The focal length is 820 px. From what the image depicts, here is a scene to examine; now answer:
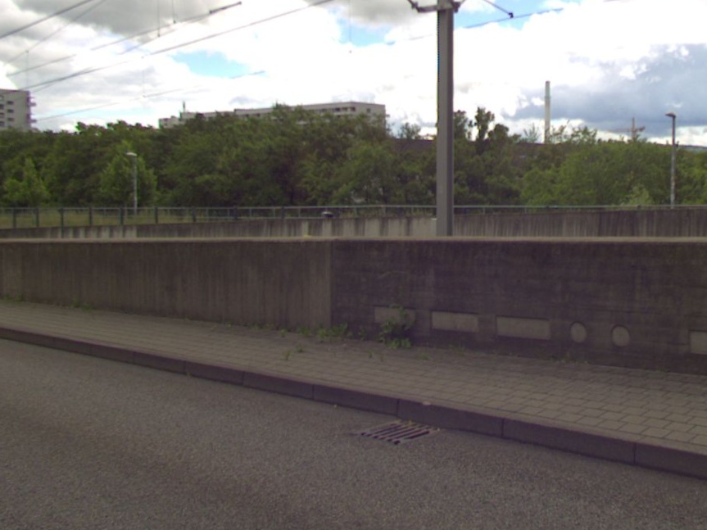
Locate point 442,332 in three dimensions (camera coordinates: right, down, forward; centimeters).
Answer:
(89, 65, 801)

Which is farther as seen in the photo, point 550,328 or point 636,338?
point 550,328

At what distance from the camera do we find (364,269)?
8761 millimetres

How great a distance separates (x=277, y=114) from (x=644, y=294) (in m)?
73.1

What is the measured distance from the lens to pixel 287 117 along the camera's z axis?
77.6 m

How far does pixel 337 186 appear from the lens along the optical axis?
6821cm

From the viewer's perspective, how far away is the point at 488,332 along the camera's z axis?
7.61 m

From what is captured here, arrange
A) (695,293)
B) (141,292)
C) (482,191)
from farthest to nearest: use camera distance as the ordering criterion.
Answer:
(482,191) → (141,292) → (695,293)

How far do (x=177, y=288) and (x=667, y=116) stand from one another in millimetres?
16491

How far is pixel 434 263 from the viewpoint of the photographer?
803cm

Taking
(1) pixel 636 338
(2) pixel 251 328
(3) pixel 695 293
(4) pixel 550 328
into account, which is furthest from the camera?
(2) pixel 251 328

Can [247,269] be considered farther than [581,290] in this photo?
Yes

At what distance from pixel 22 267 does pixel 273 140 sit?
63155 millimetres

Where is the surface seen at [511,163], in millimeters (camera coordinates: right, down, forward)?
(13867, -8592, 69908)

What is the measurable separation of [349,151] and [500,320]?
6922cm

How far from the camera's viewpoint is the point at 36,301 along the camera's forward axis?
1461 centimetres

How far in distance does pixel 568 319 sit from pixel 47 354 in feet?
21.6

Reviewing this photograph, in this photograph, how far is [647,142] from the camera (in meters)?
43.1

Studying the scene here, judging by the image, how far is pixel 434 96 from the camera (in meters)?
15.0

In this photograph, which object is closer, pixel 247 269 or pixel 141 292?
pixel 247 269

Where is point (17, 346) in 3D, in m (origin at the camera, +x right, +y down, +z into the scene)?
(-4.30, 1.00, 11.28)

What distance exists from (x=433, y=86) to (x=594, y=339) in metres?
8.87

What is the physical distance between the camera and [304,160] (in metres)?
79.0
